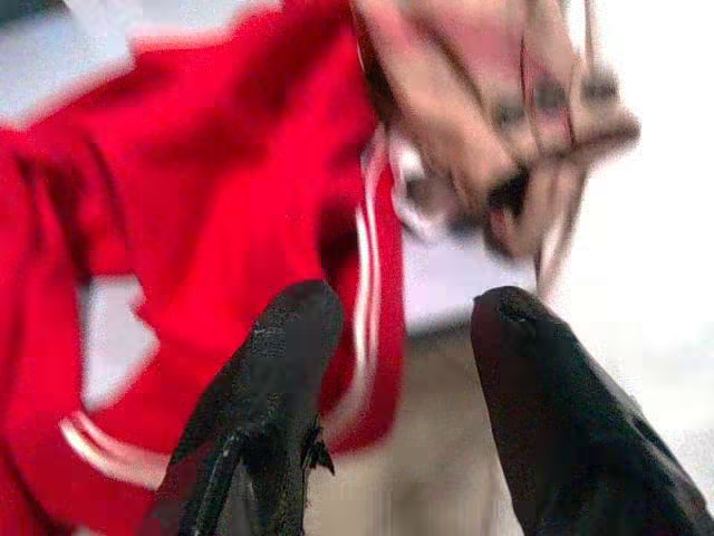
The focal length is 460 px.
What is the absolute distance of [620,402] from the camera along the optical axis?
2.47 inches

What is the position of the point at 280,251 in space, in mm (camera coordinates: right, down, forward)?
(-25, -6, 140)

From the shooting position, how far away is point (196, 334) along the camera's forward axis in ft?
0.470

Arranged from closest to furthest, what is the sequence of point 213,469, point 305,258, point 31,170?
point 213,469, point 305,258, point 31,170

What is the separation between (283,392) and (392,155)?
0.119m

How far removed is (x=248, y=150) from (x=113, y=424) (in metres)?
0.113

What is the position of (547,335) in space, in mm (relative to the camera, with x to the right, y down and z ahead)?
(31, 11, 73)

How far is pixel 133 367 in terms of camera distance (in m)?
0.187

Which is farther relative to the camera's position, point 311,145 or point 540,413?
point 311,145

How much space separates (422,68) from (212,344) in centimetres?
11.1

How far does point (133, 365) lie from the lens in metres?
0.188

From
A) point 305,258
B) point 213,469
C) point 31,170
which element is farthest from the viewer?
point 31,170

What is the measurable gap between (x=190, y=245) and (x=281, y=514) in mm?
111

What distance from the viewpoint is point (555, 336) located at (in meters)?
0.073

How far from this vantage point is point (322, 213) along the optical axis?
0.493 feet

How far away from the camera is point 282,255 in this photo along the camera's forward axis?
0.139 metres

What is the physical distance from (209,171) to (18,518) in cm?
16.2

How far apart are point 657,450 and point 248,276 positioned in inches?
4.64

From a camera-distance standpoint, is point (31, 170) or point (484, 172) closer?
point (484, 172)

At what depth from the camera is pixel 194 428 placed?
62 mm

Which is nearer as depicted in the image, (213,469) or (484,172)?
(213,469)

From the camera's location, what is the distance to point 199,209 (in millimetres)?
155

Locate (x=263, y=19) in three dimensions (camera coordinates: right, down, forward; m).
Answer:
(-0.033, -0.086, 0.153)
